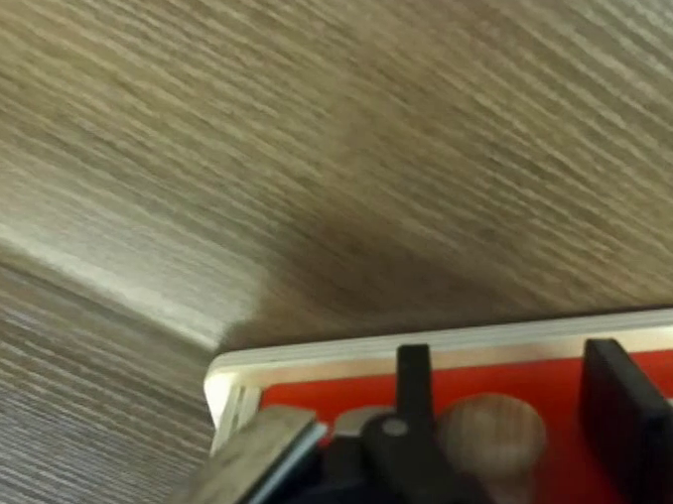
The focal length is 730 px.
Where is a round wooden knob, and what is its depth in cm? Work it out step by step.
Location: (497, 438)
Opposite edges: (457, 401), (534, 476)
Span in pixels = sqrt((534 - 457)**2 + (476 - 401)**2) = 107 px
Real span ~ 2.4 cm
Depth = focal length * real span / span in pixels = 730 * 2.4 / 107 = 16.4 cm
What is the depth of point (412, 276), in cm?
20.0
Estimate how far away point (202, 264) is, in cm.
19.9
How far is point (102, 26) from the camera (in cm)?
16.7
